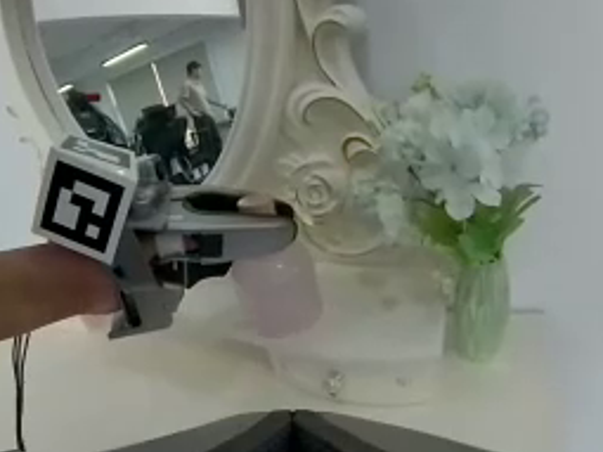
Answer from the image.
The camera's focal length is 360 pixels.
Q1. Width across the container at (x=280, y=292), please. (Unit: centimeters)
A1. About 6.8 cm across.

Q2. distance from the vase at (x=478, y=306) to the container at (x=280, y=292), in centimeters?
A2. They're about 18.6 cm apart.

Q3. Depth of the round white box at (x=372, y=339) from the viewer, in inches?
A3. Looks like 12.8 in.

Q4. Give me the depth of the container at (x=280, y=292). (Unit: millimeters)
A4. Roughly 294 mm from the viewpoint.

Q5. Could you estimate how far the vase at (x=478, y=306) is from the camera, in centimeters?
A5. The depth is 30.9 cm.

